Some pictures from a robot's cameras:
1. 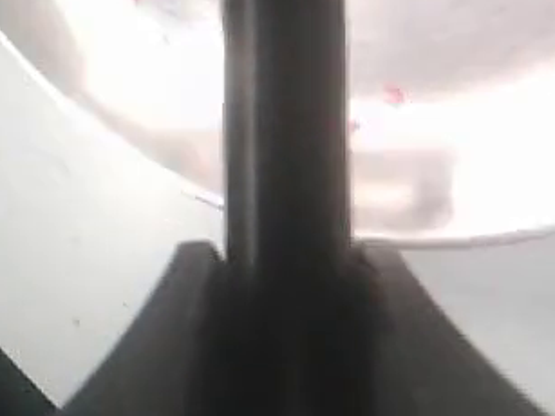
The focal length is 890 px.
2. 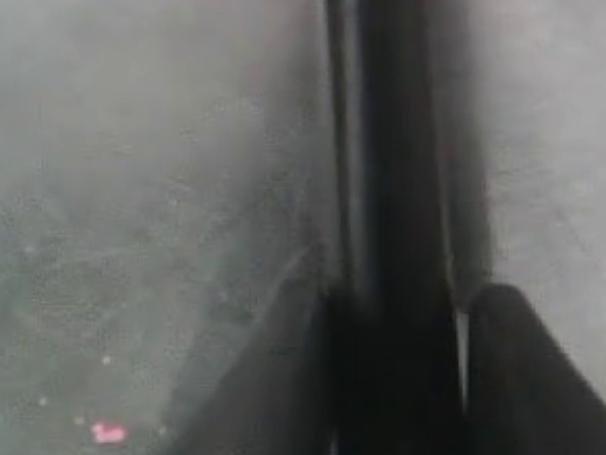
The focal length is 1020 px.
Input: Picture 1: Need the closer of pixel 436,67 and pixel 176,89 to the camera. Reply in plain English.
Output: That's pixel 436,67.
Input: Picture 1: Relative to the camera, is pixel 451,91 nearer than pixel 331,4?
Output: no
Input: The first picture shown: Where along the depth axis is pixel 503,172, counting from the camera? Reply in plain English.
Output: It's roughly 18.1 cm from the lens.
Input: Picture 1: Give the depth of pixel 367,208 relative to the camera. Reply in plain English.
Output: I'd say 19.6 cm.
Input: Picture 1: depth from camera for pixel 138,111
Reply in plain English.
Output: Looks like 22.8 cm.
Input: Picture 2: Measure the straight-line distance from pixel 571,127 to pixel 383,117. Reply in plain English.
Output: Close to 2.7 cm.
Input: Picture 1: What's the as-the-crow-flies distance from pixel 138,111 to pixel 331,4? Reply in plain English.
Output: I'd say 12.6 cm.
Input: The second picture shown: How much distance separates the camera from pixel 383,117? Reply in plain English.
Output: Looks like 10.4 cm.
